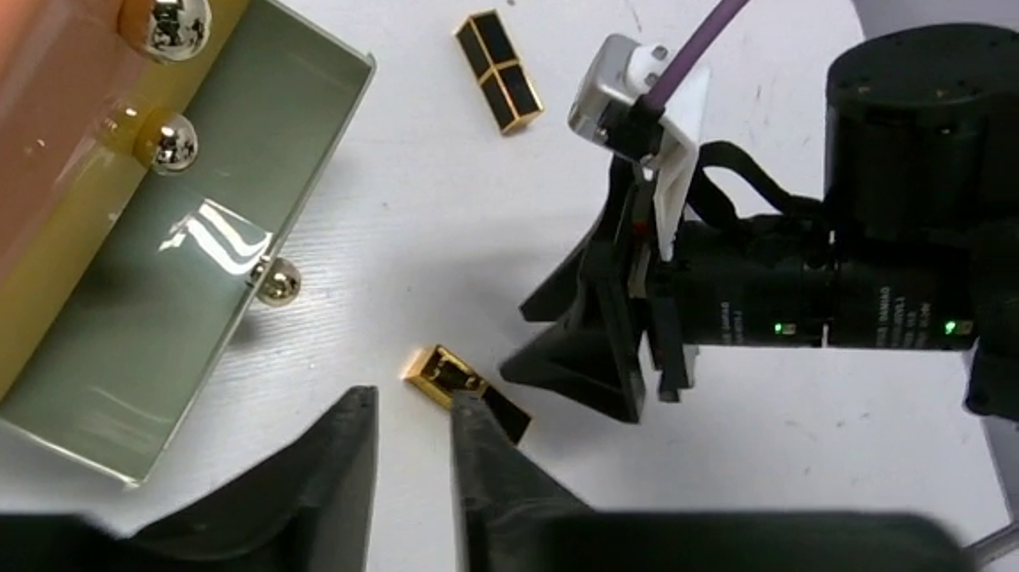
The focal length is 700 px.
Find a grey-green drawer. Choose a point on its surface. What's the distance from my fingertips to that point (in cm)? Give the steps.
Where the fingertips would meet: pixel (411, 405), depth ≈ 14.9 cm
Grey-green drawer: pixel (184, 304), depth ≈ 28.8 cm
Ahead = object depth − fingertip depth = 28.8 − 14.9 = 13.9 cm
Right of the fingertips ≈ -9.9 cm
Down from the fingertips ≈ -2.6 cm
Distance = √(ahead² + right² + down²) = √(13.9² + (-9.9)² + (-2.6)²) = 17.3 cm
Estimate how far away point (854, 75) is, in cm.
23.0
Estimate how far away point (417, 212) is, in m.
0.429
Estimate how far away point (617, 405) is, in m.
0.345
